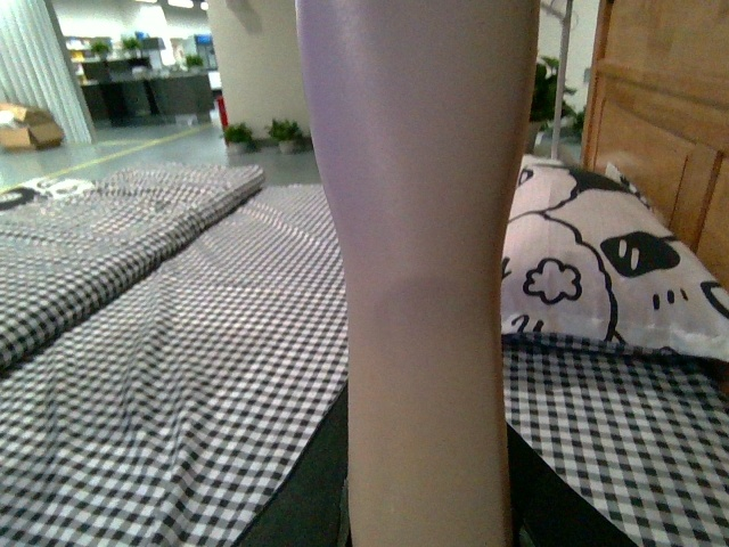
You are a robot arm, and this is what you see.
The distance from the camera to the pale handle at <427, 284> is 0.067 meters.
Depth comparison of pixel <367, 336> and pixel <281, 256>: the farther is pixel <281, 256>.
Pixel <41, 209> is farther from the camera than pixel <329, 271> by 0.292 meters.
Of pixel <329, 270> and pixel <312, 233>, the more distant from the viewpoint is pixel <312, 233>.
Along the camera's viewing axis, pixel <211, 246> is 1.177 meters out.
